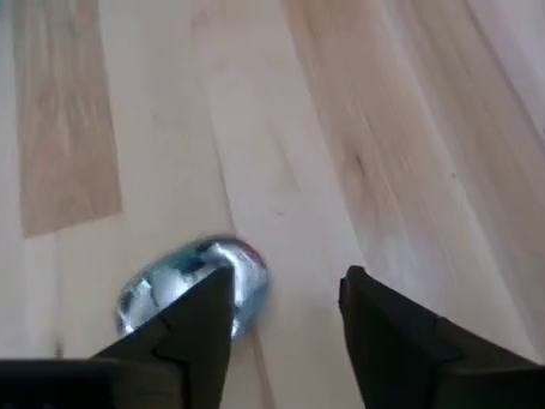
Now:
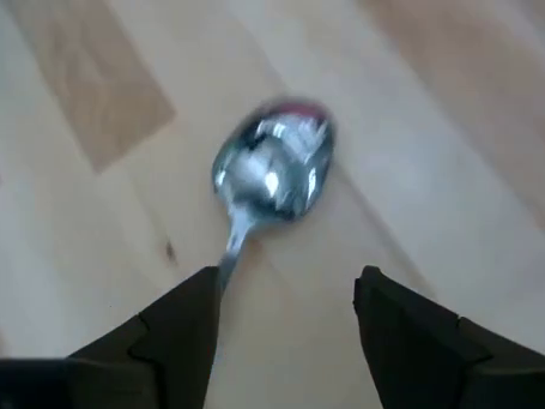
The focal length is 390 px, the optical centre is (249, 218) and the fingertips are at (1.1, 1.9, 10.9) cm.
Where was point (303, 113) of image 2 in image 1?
[249, 252]
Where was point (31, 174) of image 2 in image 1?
out of view
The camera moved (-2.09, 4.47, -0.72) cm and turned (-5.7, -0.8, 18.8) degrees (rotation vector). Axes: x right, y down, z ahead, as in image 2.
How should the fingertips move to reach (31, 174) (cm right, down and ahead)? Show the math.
Same point in image 1: out of view, so can't triangulate
Depth: about 19.1 cm
Right of the camera = (x - centre x) * depth / focal length = (31 - 249) * 19.1 / 390 = -10.7 cm
Down from the camera = (y - centre y) * depth / focal length = (174 - 218) * 19.1 / 390 = -2.2 cm
Offset = (right, down, depth) - fingertips = (-10.7, -2.2, 19.1) - (1.1, 1.9, 10.9) = (-11.8, -4.1, 8.2) cm
Would closing now pinch that exact spot? no
